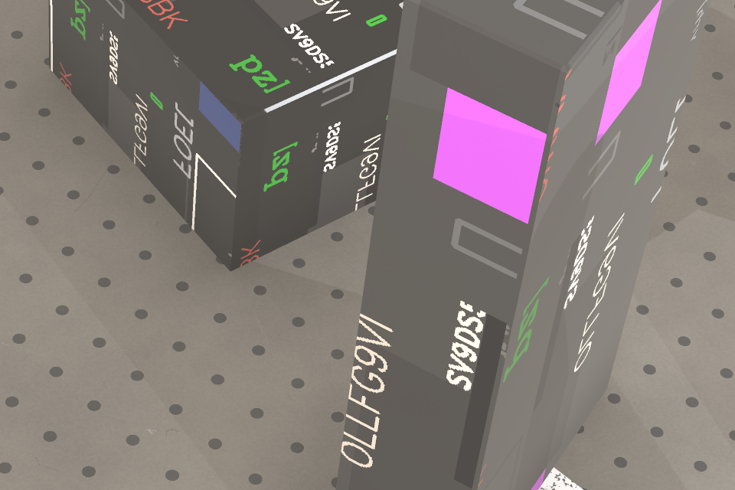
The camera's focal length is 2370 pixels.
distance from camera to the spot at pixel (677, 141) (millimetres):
720
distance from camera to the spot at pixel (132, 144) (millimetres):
687
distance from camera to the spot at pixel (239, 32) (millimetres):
646
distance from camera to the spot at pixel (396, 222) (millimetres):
508
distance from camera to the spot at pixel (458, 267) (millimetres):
506
